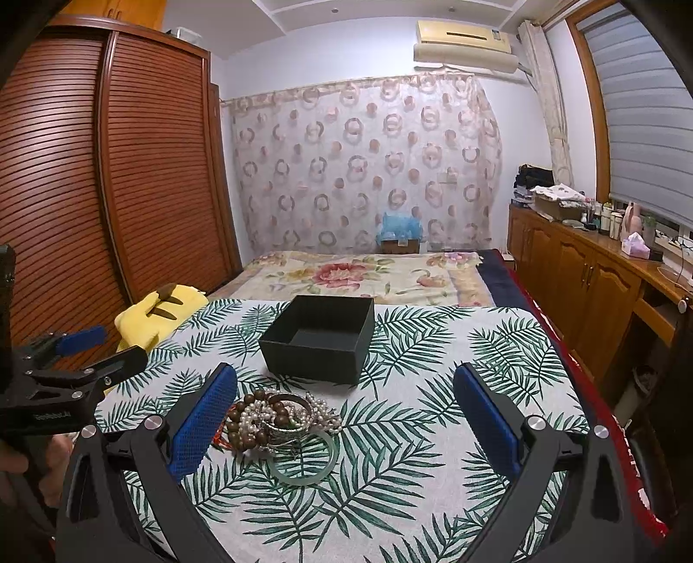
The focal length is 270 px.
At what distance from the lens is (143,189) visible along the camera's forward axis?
0.794 meters

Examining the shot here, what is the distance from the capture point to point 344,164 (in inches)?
79.82

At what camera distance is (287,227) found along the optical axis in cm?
232.0

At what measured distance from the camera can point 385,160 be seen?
6.465 ft

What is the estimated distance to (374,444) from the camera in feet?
0.784

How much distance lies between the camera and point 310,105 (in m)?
1.830

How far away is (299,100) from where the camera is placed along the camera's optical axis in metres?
1.816

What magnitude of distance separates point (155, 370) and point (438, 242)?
7.170 feet

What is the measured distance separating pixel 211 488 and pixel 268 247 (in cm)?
240.5

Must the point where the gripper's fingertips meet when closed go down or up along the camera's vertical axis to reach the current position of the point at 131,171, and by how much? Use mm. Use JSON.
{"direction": "up", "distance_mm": 508}

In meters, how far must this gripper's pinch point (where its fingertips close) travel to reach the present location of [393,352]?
0.253

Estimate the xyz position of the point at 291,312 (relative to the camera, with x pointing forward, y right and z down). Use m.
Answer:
(0.413, -0.084, 0.032)

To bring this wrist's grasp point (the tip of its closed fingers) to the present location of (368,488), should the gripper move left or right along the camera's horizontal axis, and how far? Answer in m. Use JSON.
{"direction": "right", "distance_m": 0.020}

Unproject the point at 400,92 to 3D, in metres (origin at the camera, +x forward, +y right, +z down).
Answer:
(1.678, 0.451, -1.612)

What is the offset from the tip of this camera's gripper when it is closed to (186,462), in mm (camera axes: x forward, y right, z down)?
(-67, -52, 18)

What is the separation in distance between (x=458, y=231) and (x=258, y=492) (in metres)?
2.256

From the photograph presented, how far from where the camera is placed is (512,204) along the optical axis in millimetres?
1859

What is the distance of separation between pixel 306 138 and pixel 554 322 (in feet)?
7.549

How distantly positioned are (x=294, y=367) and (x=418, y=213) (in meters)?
2.045

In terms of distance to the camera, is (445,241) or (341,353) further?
(445,241)

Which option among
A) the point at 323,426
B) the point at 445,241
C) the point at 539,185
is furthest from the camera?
the point at 445,241

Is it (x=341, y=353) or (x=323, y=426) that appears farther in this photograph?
(x=341, y=353)

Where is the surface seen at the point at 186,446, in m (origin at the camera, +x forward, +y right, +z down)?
(0.065, -0.051, 0.050)

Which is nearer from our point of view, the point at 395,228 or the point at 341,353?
the point at 341,353

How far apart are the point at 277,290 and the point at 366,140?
1.477 meters

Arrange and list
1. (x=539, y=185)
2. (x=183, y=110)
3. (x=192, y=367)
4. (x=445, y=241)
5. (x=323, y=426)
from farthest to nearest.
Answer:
1. (x=445, y=241)
2. (x=539, y=185)
3. (x=183, y=110)
4. (x=192, y=367)
5. (x=323, y=426)

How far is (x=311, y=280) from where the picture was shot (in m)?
1.349
